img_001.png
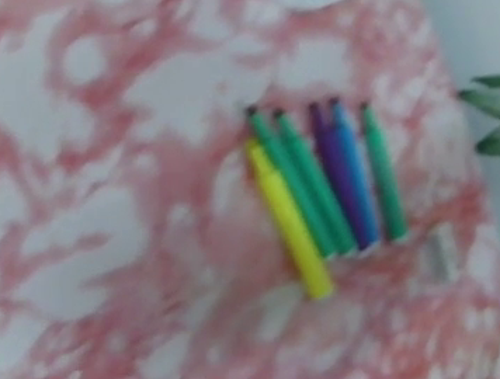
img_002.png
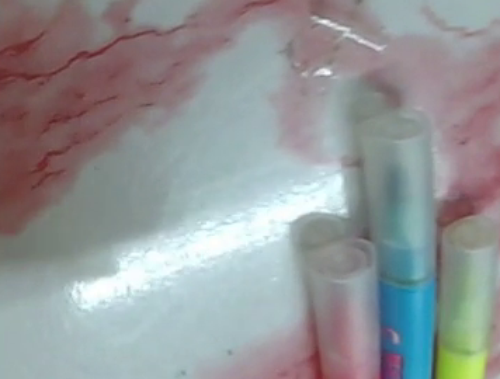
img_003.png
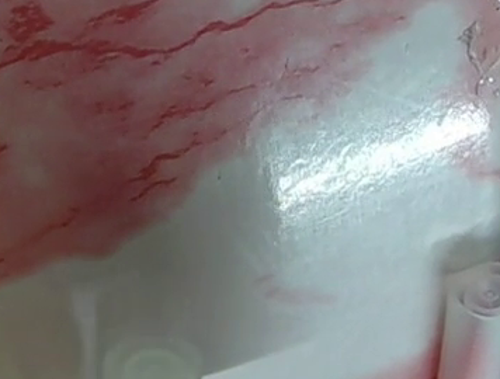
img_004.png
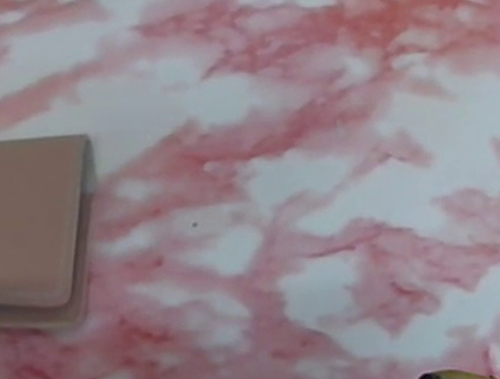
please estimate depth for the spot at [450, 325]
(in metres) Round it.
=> About 0.19 metres.
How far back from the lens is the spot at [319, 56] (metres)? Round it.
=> About 0.28 metres from the camera.
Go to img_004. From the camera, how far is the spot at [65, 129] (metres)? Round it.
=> It's 0.25 metres away.
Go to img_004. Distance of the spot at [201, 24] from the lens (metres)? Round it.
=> Estimated at 0.30 metres.
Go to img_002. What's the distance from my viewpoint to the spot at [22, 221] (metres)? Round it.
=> Approximately 0.11 metres.
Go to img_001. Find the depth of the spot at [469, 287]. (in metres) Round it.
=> The depth is 0.61 metres.
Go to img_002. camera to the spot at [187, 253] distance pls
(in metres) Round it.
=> I'd say 0.12 metres.
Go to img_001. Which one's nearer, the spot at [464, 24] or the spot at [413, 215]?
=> Closer: the spot at [413, 215]
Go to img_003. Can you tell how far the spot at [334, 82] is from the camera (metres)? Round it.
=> About 0.08 metres from the camera.
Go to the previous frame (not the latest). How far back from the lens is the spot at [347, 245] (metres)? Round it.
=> 0.09 metres from the camera.
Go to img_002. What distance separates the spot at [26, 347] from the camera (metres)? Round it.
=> Roughly 0.12 metres from the viewpoint.
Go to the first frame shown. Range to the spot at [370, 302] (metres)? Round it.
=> 0.46 metres, roughly.
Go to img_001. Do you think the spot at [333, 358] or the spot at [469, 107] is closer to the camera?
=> That would be the spot at [333, 358].
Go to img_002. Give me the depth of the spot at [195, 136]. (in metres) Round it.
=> Maybe 0.11 metres.
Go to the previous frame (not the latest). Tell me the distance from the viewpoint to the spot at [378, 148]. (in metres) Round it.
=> It's about 0.09 metres away.
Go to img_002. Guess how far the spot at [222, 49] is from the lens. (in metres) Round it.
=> Its depth is about 0.10 metres.
